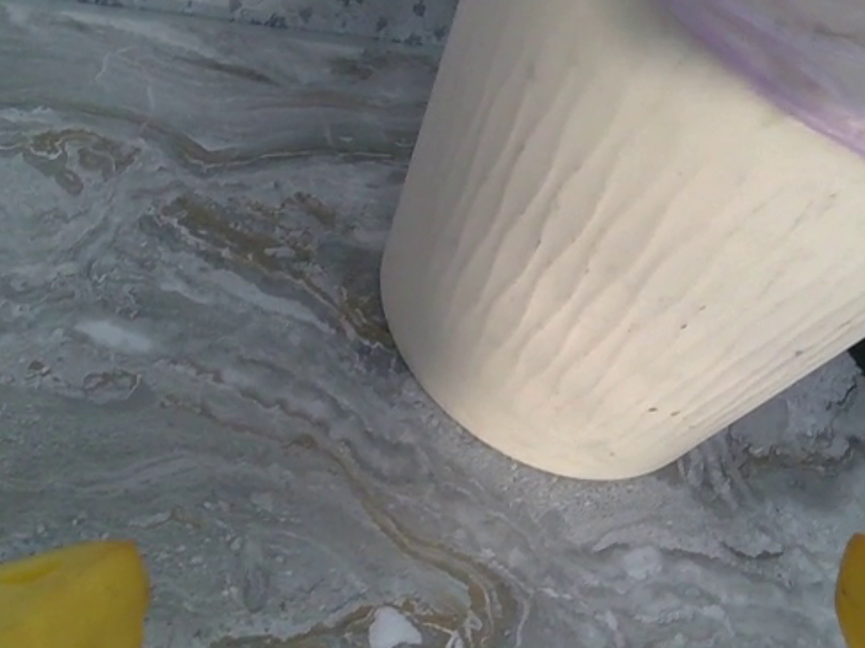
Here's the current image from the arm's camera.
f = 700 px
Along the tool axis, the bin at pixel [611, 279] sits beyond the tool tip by 159 mm.
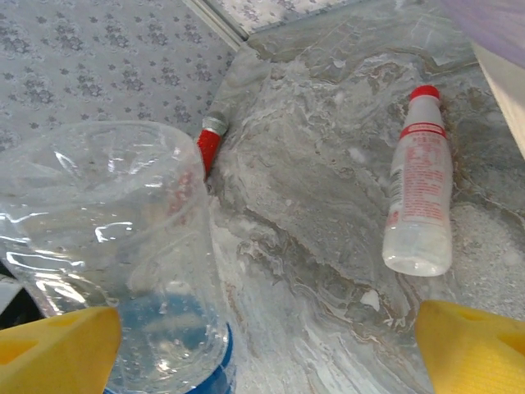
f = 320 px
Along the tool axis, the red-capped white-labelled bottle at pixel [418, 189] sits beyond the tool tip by 186 mm.
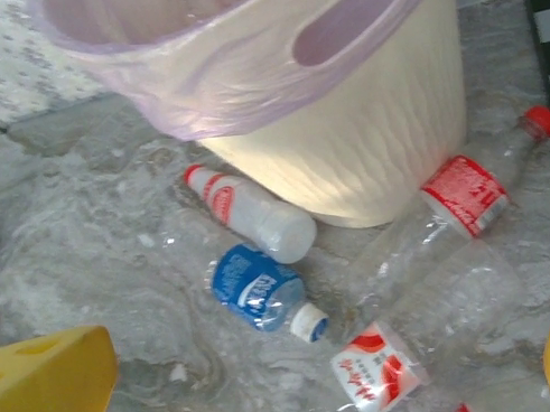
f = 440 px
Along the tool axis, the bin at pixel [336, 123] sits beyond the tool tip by 202 mm.
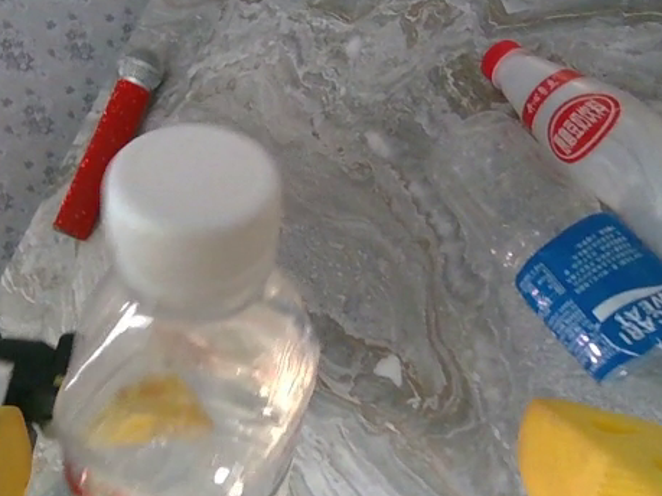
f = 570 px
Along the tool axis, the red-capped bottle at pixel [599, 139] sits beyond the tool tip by 224 mm.
